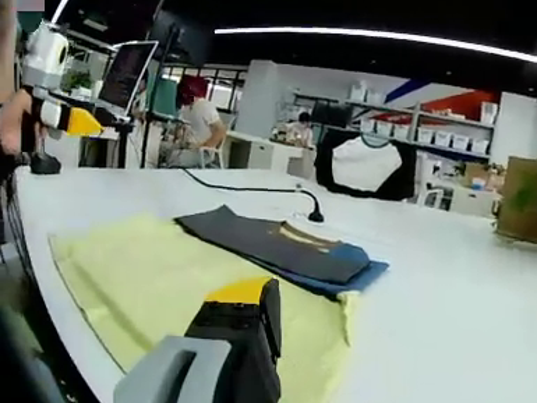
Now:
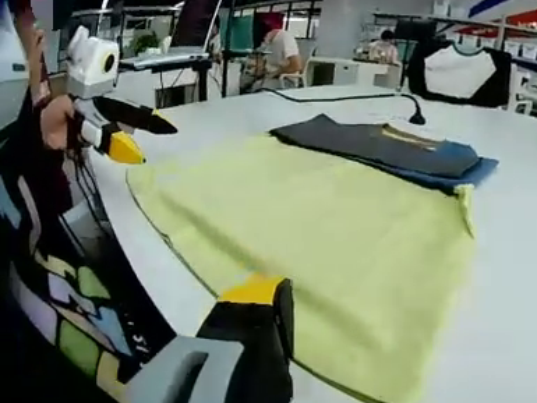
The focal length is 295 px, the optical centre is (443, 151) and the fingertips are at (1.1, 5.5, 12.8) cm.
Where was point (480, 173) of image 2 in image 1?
[368, 278]
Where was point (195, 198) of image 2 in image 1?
[107, 279]
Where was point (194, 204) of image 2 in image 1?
[106, 285]
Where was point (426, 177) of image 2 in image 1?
[312, 282]
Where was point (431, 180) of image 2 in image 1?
[317, 286]
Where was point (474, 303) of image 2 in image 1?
out of view
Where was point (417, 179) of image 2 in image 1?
[304, 284]
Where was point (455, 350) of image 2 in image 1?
out of view
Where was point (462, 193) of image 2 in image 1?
[344, 300]
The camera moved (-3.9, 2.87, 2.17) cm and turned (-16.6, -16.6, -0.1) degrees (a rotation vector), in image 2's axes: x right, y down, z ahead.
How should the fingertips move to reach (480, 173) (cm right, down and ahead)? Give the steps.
Same point in image 1: (368, 278)
Lens distortion: too large to triangulate
Depth by eye ≈ 39.2 cm
Right of the camera = (x - centre x) * depth / focal length = (480 - 443) * 39.2 / 295 = 4.9 cm
Down from the camera = (y - centre y) * depth / focal length = (173 - 151) * 39.2 / 295 = 2.9 cm
Offset = (right, down, depth) - fingertips = (4.9, 2.9, 39.2) - (1.1, 5.5, 12.8) = (3.8, -2.6, 26.4) cm
Between the fingers? no
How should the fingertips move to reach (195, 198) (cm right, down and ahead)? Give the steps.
Same point in image 1: (107, 279)
Lens distortion: too large to triangulate
Depth by eye ≈ 20.5 cm
Right of the camera ≈ -23.6 cm
Down from the camera ≈ 4.5 cm
Offset = (right, down, depth) - fingertips = (-23.6, 4.5, 20.5) - (1.1, 5.5, 12.8) = (-24.7, -1.0, 7.7) cm
Between the fingers? no
